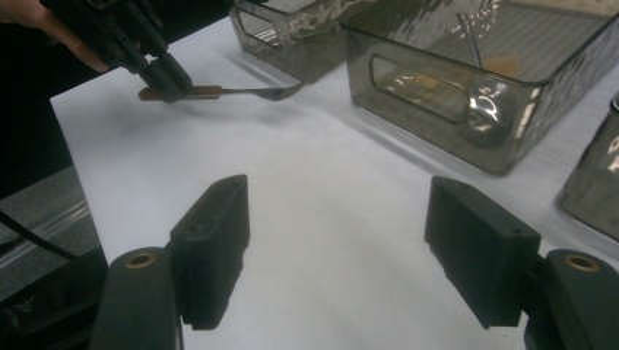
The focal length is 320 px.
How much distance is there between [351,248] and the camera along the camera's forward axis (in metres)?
0.205

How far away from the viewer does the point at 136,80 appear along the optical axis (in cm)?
42.1

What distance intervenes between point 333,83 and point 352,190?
144mm

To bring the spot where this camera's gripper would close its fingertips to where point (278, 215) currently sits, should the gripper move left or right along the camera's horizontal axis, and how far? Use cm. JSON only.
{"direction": "left", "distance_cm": 3.2}

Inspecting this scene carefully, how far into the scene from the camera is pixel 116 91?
1.353 feet

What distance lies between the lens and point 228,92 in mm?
323

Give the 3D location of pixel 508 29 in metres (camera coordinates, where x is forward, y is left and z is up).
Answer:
(0.335, -0.212, 0.155)

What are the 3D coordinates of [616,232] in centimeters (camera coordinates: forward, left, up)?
(17.2, -16.8, -3.1)

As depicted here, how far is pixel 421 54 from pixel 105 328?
212 mm

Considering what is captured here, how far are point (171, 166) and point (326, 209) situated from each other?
0.516ft

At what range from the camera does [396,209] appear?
8.61 inches

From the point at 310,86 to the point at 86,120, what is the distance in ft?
0.890

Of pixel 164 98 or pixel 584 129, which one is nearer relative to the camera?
pixel 584 129

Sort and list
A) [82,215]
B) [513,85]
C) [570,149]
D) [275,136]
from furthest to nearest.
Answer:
[82,215] > [275,136] > [570,149] > [513,85]

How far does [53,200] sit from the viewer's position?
125.8cm

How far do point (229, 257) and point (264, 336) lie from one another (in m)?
0.123

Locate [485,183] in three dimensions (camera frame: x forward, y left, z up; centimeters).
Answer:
(21.8, -12.2, -0.5)

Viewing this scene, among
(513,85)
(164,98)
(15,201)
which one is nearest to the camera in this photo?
(513,85)

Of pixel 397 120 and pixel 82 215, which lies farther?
pixel 82 215

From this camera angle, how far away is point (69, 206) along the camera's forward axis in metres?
1.220

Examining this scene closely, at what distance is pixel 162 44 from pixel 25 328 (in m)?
0.311

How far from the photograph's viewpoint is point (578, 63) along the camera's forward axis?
0.186 m

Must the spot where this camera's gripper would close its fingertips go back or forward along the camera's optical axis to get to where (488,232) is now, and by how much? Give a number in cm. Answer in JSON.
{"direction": "back", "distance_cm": 4.0}

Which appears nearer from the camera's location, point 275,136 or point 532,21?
point 275,136

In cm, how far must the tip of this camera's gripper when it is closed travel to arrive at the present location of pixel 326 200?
12.3

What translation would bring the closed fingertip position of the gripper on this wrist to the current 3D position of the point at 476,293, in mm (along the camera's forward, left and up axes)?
(-35, -32, -23)

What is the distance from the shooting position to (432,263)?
0.621ft
